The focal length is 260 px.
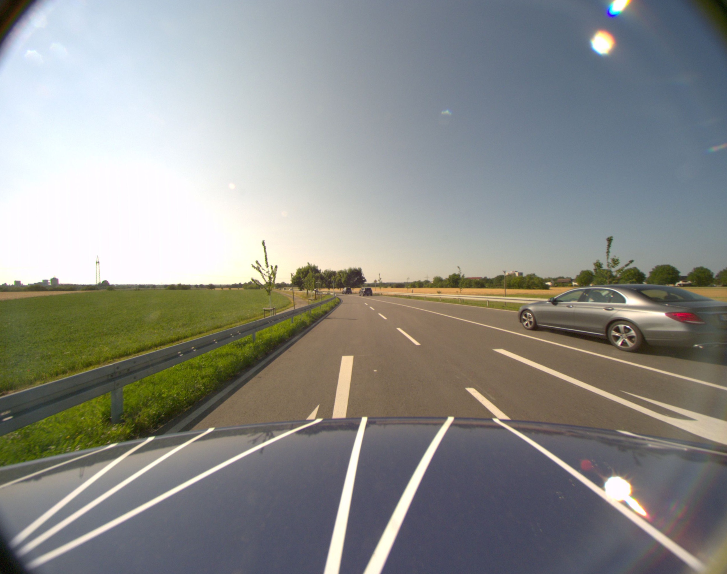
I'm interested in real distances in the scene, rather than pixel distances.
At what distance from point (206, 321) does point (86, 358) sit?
14.2 metres

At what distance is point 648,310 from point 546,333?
3.20 meters

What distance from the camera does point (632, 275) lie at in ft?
45.6

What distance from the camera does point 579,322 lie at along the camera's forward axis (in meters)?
6.46

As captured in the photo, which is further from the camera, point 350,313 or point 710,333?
point 350,313

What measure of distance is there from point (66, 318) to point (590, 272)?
48.6 m

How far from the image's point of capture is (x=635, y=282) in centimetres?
1313

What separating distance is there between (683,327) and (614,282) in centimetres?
1242

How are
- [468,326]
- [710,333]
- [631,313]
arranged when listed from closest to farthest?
[710,333] → [631,313] → [468,326]

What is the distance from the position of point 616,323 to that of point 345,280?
2956 inches

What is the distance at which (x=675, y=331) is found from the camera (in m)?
4.49

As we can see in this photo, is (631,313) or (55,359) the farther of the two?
(55,359)

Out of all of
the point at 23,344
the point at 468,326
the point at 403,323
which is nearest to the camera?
the point at 468,326

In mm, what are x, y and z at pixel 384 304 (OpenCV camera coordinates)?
(1854, 1444, 24510)

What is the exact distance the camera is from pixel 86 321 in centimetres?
2650

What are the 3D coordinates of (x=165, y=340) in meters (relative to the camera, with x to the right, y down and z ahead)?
(-13.80, 3.50, 17.64)

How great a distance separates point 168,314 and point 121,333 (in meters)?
13.9

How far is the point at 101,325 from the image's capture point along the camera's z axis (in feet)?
76.9

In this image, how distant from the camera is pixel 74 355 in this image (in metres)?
14.3

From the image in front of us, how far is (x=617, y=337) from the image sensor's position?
5576mm

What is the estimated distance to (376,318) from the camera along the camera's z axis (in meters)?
14.3

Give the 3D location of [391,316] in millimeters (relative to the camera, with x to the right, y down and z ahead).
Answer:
(1598, 1549, 15102)

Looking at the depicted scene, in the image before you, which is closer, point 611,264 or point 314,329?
point 314,329
